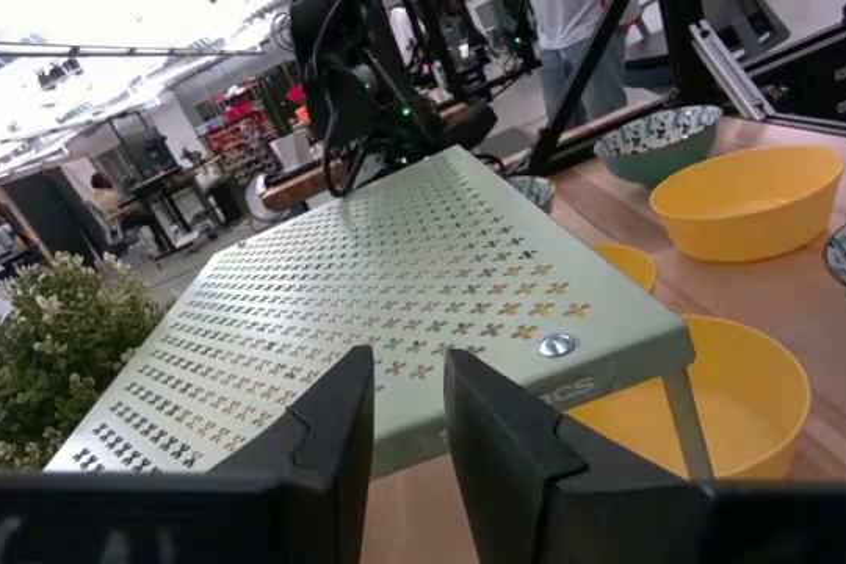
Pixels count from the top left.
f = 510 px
[request] From the camera's perspective, does the leafy plant sit right or left of the hand?
[reply] left
[request] Which way along the image's horizontal axis does the yellow mini bowl near (760,218) need to go to meet the leafy plant? Reply with left or right.
[reply] left
[request] Compared to the leafy plant, does the patterned bowl near (843,260) lie to the left or the right in this wrist-camera image?
[reply] right
